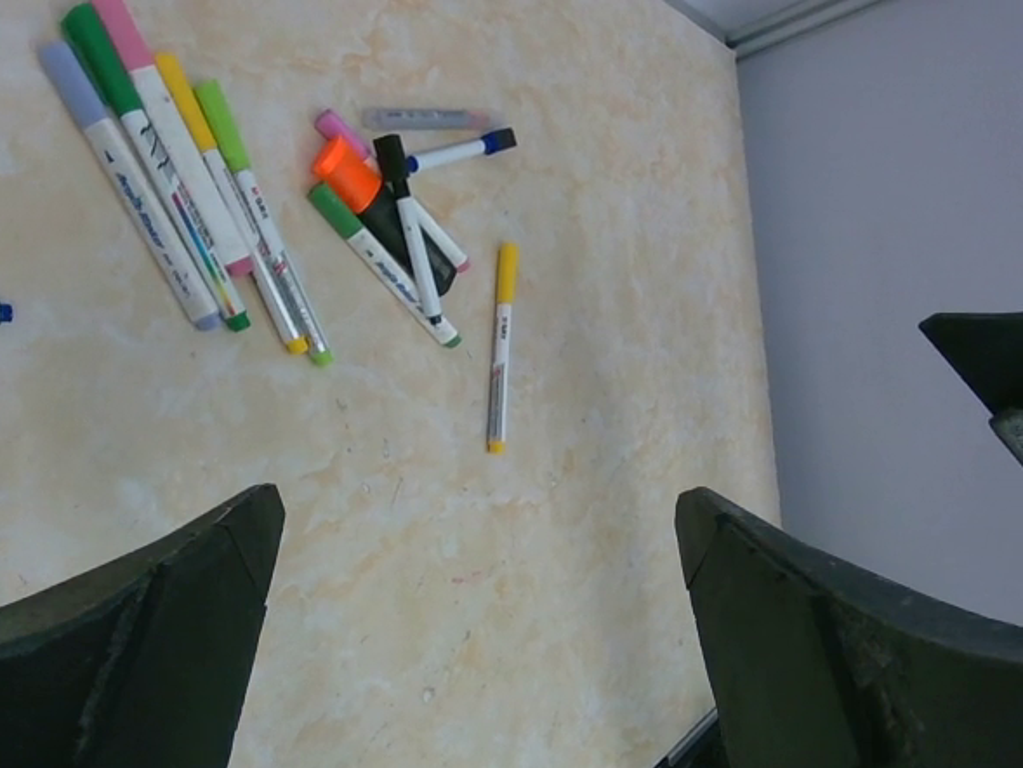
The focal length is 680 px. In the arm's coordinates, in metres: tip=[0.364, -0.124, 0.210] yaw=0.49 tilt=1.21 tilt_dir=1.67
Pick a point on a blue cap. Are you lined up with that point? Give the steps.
Blue cap: at (59, 61)
Spot straight below the gripper: (157, 520)
Error right in the picture ≈ -0.059 m
Error up in the picture ≈ 0.176 m
Picture right, in the arm's axes = (cos(yaw), sin(yaw)) = (cos(0.49), sin(0.49)) = (0.882, 0.471)
Picture up, in the arm's axes = (-sin(yaw), cos(yaw)) = (-0.471, 0.882)
Move = error right × picture right + error up × picture up = -0.059 × (0.882, 0.471) + 0.176 × (-0.471, 0.882) = (-0.135, 0.127) m
Goal = tip + move = (0.364, -0.124) + (-0.135, 0.127) = (0.229, 0.003) m
Length of the move = √((-0.135)² + 0.127²) = 0.185 m
Lined up (within 0.02 m)? 0.185 ≥ 0.02, so no
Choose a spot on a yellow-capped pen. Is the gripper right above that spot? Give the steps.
Yellow-capped pen: at (167, 65)
Spot straight below the gripper: (157, 520)
Error right in the picture ≈ -0.020 m
Error up in the picture ≈ 0.194 m
Picture right, in the arm's axes = (cos(yaw), sin(yaw)) = (cos(0.49), sin(0.49)) = (0.882, 0.471)
Picture up, in the arm's axes = (-sin(yaw), cos(yaw)) = (-0.471, 0.882)
Move = error right × picture right + error up × picture up = -0.020 × (0.882, 0.471) + 0.194 × (-0.471, 0.882) = (-0.109, 0.162) m
Goal = tip + move = (0.364, -0.124) + (-0.109, 0.162) = (0.255, 0.038) m
Length of the move = √((-0.109)² + 0.162²) = 0.195 m
Lined up (within 0.02 m)? 0.195 ≥ 0.02, so no
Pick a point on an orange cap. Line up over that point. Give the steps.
Orange cap: at (337, 165)
Spot straight below the gripper: (157, 520)
Error right in the picture ≈ 0.067 m
Error up in the picture ≈ 0.181 m
Picture right, in the arm's axes = (cos(yaw), sin(yaw)) = (cos(0.49), sin(0.49)) = (0.882, 0.471)
Picture up, in the arm's axes = (-sin(yaw), cos(yaw)) = (-0.471, 0.882)
Move = error right × picture right + error up × picture up = 0.067 × (0.882, 0.471) + 0.181 × (-0.471, 0.882) = (-0.026, 0.191) m
Goal = tip + move = (0.364, -0.124) + (-0.026, 0.191) = (0.338, 0.067) m
Length of the move = √((-0.026)² + 0.191²) = 0.193 m
Already lined up (within 0.02 m)? 0.193 ≥ 0.02, so no
